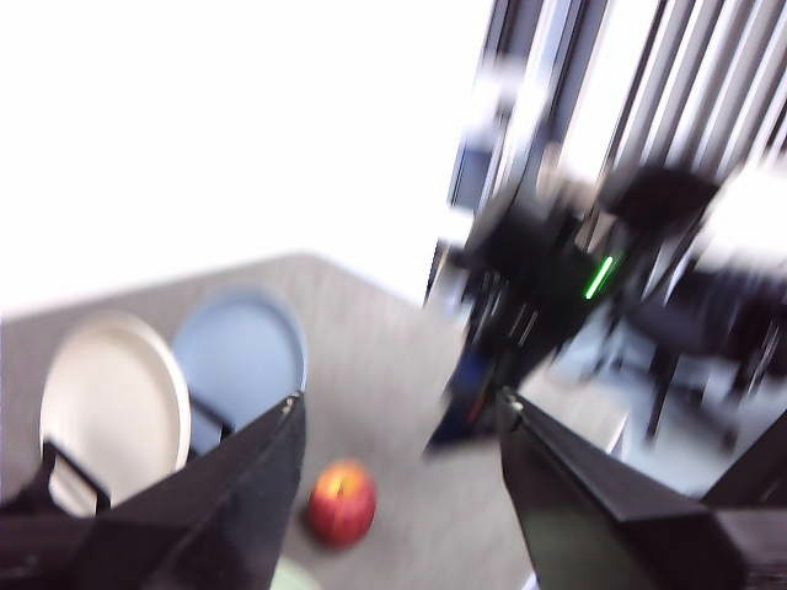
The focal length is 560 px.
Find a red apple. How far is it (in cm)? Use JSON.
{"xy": [341, 502], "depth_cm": 56.8}
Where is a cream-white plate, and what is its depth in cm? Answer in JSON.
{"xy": [112, 407], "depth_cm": 57.1}
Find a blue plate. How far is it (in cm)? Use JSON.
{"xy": [240, 357], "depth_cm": 68.2}
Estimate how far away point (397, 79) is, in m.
1.309
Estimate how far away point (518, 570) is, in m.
0.612
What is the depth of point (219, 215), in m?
1.074
